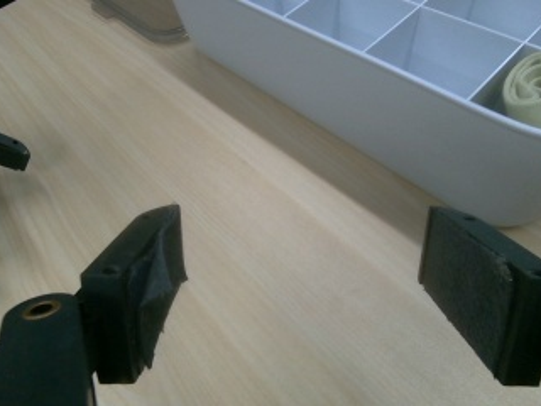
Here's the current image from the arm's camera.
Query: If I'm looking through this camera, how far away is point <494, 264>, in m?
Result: About 0.074 m
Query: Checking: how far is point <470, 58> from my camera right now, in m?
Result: About 0.213 m
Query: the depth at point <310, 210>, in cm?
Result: About 22.0 cm
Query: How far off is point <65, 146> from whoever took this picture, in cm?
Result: About 28.2 cm
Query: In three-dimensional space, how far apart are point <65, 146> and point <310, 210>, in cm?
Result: About 19.9 cm
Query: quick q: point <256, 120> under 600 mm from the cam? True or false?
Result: True
